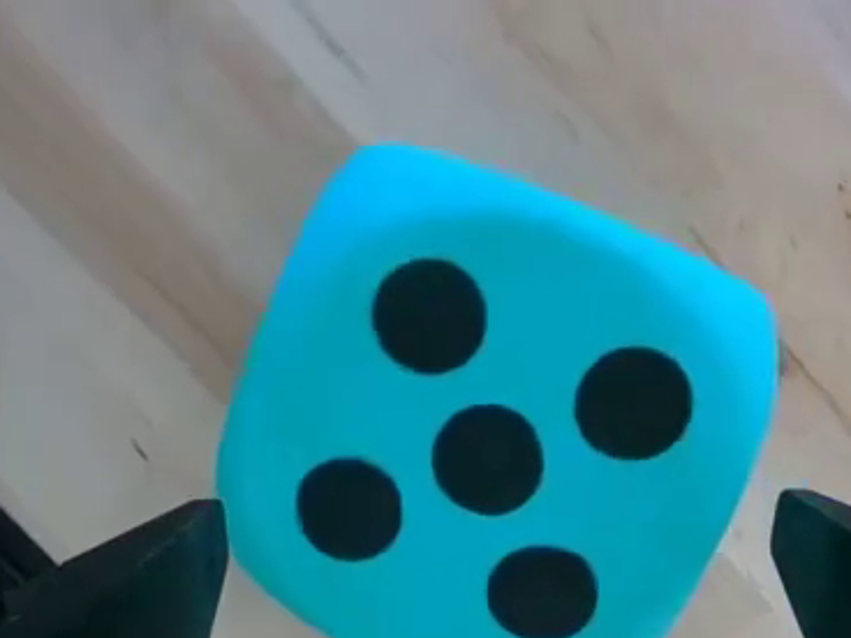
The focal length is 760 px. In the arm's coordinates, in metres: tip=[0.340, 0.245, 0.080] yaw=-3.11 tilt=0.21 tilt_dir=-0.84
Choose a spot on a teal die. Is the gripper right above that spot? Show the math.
Teal die: at (486, 463)
Going straight down, the gripper lands at: (525, 516)
Offset right in the image ≈ -0.006 m
Offset up in the image ≈ 0.008 m
Image right, in the arm's axes = (cos(yaw), sin(yaw)) = (cos(-3.11), sin(-3.11)) = (-1.000, -0.032)
Image up, in the arm's axes = (-sin(yaw), cos(yaw)) = (0.032, -1.000)
Move = offset right · image right + offset up · image up = -0.006 · (-1.000, -0.032) + 0.008 · (0.032, -1.000) = (0.006, -0.008) m
Goal = tip + move = (0.340, 0.245) + (0.006, -0.008) = (0.346, 0.237) m
Distance to move = √(0.006² + (-0.008)²) = 0.010 m
Lined up (within 0.02 m)? 0.010 < 0.02, so yes
